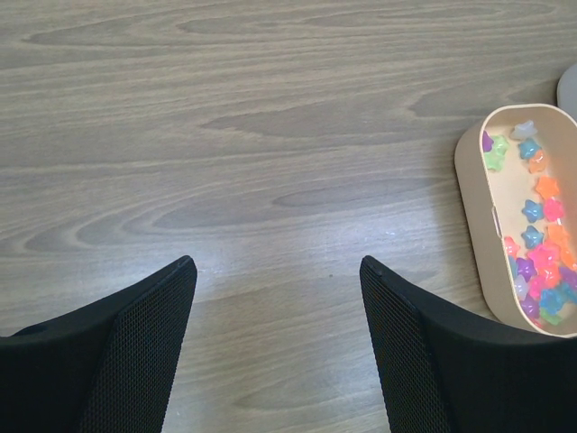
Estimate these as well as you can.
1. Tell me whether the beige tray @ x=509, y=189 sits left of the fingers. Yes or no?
No.
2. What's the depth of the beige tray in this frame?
Depth: 32.0cm.
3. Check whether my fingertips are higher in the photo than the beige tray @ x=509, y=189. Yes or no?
No.
